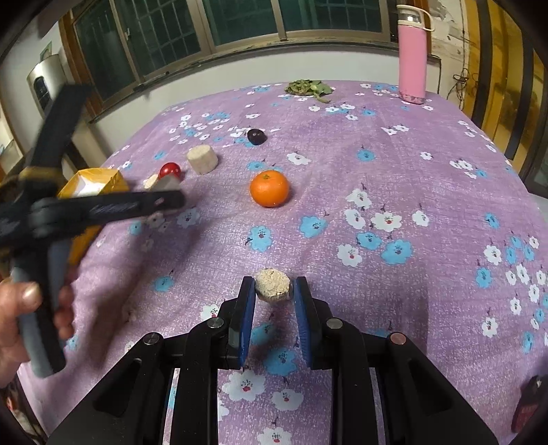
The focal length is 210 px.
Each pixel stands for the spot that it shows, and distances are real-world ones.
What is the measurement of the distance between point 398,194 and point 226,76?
1.27 metres

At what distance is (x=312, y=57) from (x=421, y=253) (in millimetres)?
1191

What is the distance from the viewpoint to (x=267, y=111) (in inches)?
14.51

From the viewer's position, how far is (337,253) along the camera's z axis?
154mm

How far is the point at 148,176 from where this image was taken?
297mm

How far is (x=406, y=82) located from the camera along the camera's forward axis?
31.9 centimetres

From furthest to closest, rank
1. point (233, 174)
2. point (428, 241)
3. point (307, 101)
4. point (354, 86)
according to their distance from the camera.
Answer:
point (354, 86) > point (307, 101) > point (233, 174) > point (428, 241)

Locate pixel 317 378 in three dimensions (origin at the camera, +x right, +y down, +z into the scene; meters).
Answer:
(0.027, 0.094, 0.101)

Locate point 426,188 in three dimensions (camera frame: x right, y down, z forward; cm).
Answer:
(16.1, -3.7, 17.9)

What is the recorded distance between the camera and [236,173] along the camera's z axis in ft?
0.79

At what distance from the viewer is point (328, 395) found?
0.302 feet

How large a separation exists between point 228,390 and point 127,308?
12.0 centimetres

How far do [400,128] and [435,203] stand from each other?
170mm

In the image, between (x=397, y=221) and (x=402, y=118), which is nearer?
(x=397, y=221)

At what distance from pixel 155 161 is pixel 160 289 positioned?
267 millimetres

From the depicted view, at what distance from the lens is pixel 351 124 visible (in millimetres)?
286

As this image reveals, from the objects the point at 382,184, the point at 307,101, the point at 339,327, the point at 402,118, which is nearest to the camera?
the point at 339,327

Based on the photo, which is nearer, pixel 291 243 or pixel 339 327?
pixel 339 327

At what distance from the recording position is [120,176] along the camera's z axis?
0.852 feet

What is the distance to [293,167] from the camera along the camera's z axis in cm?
23.0

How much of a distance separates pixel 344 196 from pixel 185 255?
6.12 inches

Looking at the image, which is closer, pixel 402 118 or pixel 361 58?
pixel 402 118

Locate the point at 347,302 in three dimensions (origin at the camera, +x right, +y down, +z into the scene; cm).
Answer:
(5.0, 5.4, 13.0)
